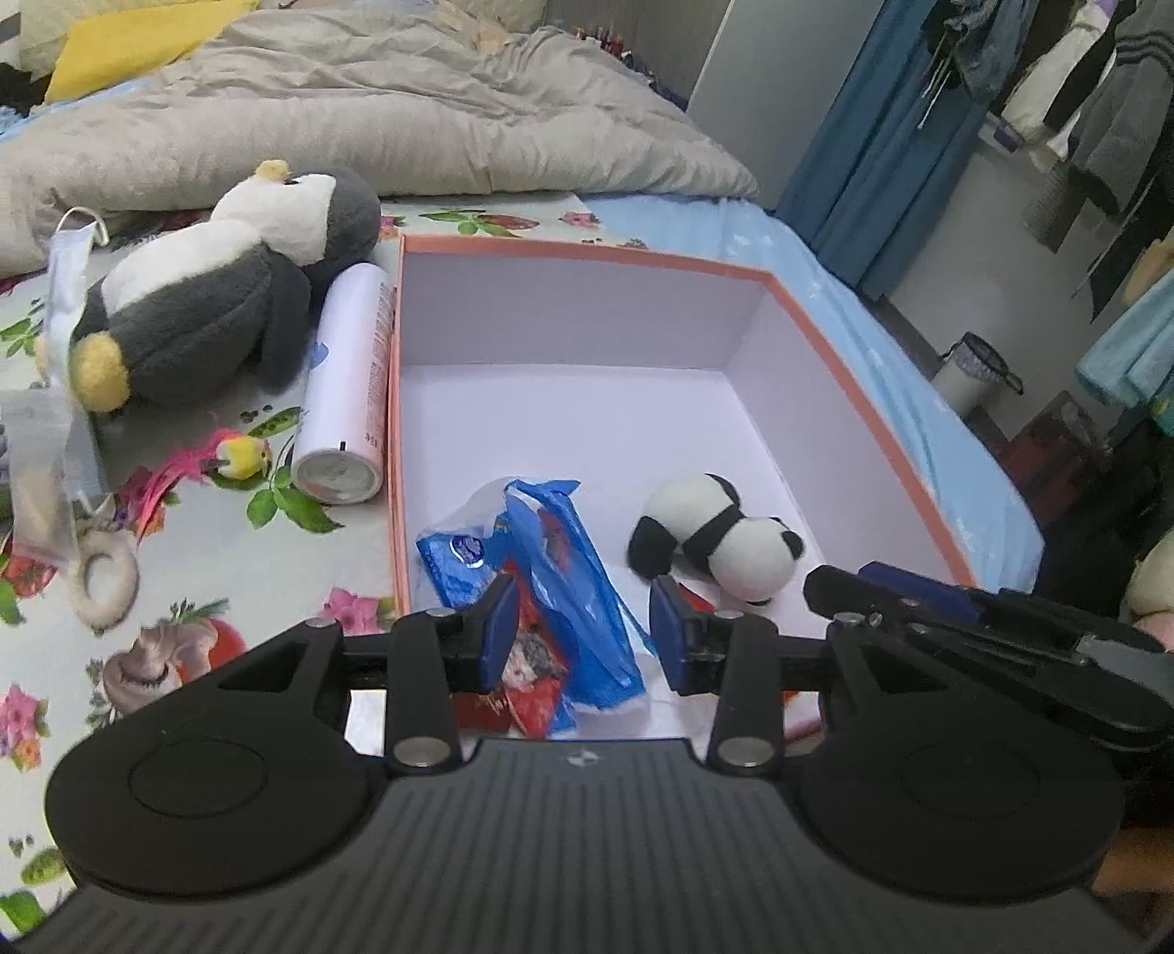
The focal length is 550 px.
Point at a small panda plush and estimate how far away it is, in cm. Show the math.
Pixel: (695, 518)
Edge pixels: (640, 518), (801, 554)
Size in pixels = √((801 − 640)² + (554 − 518)²) = 165 px
Actual size ≈ 10.5 cm
Distance = focal length × actual size ÷ size in pixels = 550 × 10.5 ÷ 165 = 35.0 cm
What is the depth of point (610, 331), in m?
0.45
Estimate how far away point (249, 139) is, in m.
0.44
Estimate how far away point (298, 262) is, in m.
0.36
